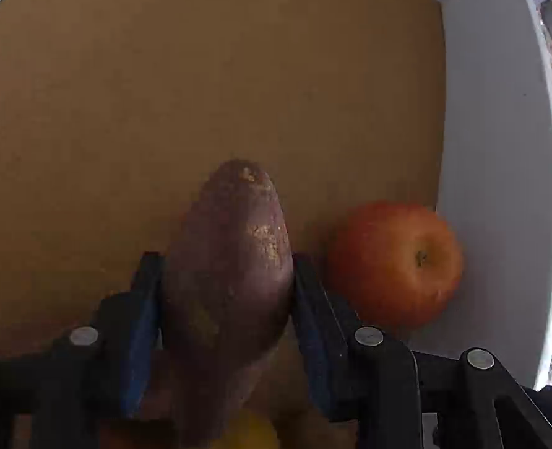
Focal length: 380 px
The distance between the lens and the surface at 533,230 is sixteen centimetres.
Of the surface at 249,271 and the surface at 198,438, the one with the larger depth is the surface at 198,438.
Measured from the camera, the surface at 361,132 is twenty-two centimetres away.
